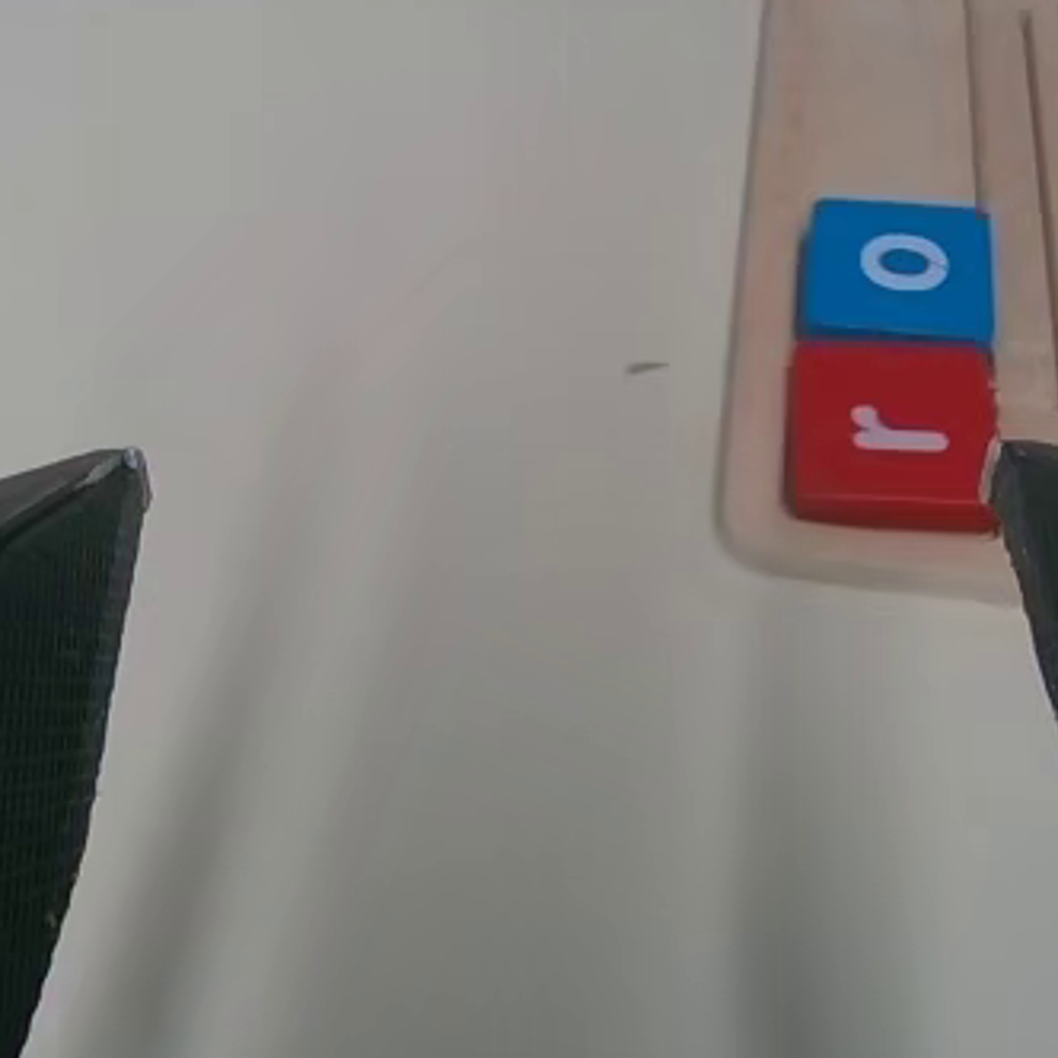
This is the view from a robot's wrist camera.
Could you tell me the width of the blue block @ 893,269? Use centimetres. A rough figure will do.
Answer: The blue block @ 893,269 is approximately 3 centimetres in width.
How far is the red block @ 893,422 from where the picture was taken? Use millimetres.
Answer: The estimated depth of the red block @ 893,422 from the camera is 183 millimetres.
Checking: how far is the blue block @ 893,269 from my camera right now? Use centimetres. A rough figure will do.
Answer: From the lens, the blue block @ 893,269 is about 20 centimetres away.
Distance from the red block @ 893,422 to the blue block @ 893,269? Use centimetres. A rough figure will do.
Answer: In the real scene, the blue block @ 893,269 and the red block @ 893,422 are separated by 3 centimetres, point to point.
